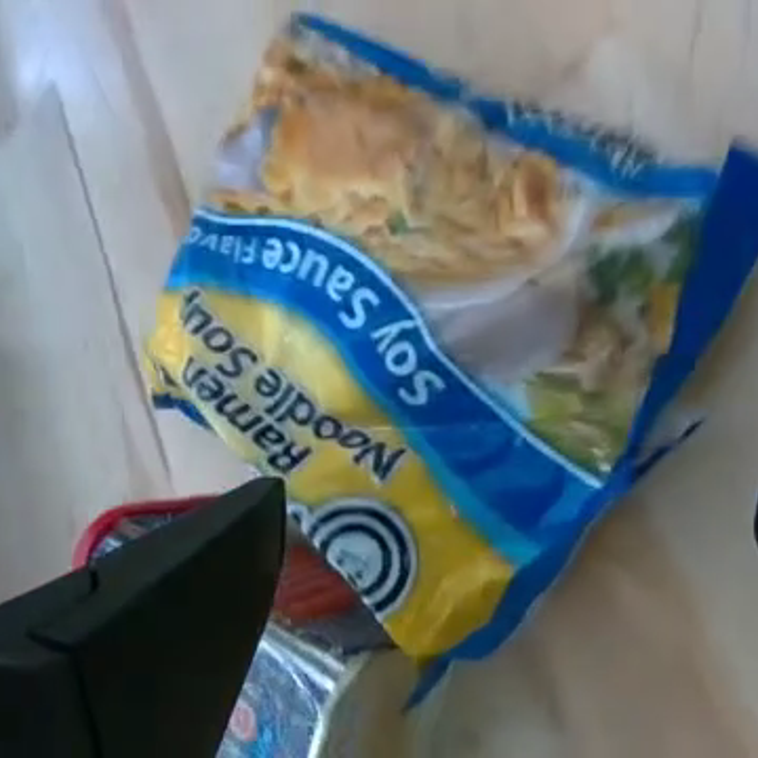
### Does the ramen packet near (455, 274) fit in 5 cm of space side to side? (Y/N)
N

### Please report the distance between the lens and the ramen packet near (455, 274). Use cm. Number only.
13.5

